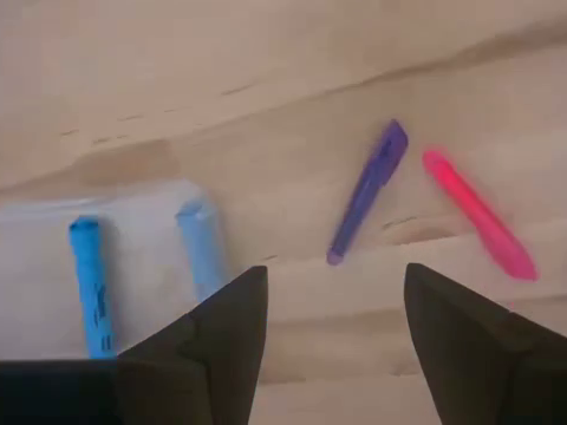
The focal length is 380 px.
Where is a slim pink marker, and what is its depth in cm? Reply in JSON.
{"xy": [507, 249], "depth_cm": 20.6}
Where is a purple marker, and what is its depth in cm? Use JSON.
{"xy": [389, 152], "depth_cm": 20.2}
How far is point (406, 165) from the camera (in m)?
0.206
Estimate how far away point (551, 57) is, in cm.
17.3
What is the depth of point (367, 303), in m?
0.240
